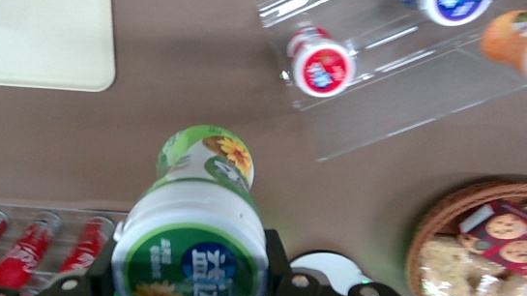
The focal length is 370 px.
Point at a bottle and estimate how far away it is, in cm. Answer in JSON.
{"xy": [194, 255], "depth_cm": 12.1}
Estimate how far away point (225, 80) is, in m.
0.55
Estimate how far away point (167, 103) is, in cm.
56.6
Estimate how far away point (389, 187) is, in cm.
60.3
